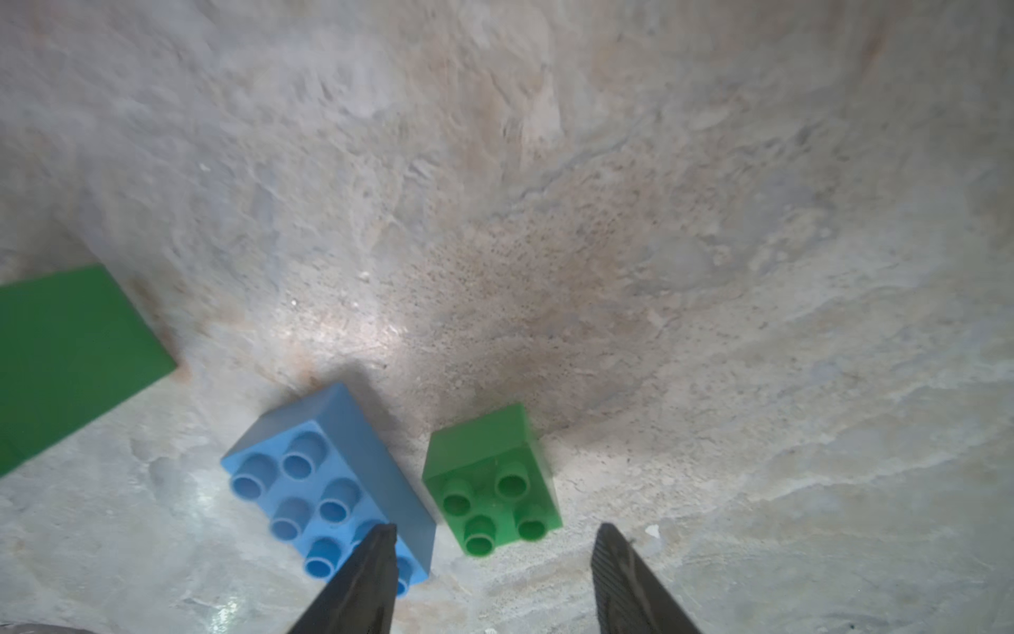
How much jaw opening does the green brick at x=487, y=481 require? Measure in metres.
About 0.031 m.
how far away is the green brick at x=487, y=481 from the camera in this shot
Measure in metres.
About 0.096 m.
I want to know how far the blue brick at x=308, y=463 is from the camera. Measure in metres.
About 0.096 m.
